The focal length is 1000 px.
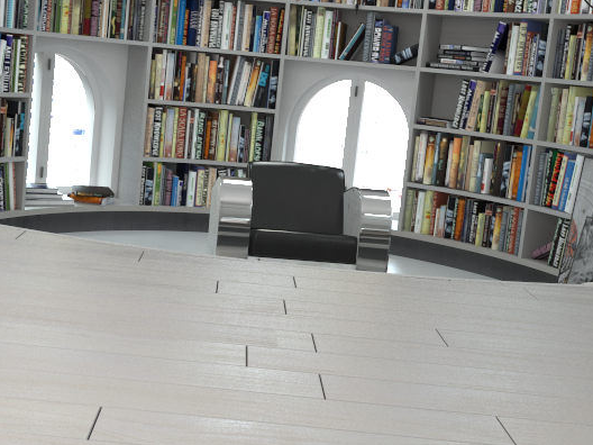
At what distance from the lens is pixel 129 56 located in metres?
6.83

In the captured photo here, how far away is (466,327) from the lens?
7.19 ft

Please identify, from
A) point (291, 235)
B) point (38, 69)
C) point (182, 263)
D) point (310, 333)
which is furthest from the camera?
point (38, 69)

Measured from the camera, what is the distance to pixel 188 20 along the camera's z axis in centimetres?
676

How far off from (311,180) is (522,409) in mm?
3566

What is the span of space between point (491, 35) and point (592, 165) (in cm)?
143

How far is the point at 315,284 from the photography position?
2446 millimetres

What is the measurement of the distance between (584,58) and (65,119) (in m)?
21.9

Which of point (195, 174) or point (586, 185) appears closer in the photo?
point (586, 185)

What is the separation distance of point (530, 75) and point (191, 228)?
2469mm

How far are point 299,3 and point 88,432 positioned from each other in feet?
18.8

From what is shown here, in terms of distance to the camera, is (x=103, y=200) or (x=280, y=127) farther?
(x=280, y=127)

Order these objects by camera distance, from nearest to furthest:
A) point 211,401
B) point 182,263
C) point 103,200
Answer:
point 211,401
point 182,263
point 103,200

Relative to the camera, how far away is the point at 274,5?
710 cm

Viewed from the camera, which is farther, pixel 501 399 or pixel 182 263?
pixel 182 263

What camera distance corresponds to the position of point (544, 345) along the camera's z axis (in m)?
2.11

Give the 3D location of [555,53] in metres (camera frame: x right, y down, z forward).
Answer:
(1.55, -1.02, 6.11)

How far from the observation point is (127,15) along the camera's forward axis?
652 cm

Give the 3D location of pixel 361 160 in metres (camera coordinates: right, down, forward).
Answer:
(2.02, -1.97, 31.64)

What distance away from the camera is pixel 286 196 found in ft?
16.8

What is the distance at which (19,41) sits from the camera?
5814mm

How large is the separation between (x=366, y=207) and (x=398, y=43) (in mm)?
2611

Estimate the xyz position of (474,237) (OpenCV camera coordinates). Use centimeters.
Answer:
(115, 10, 660)
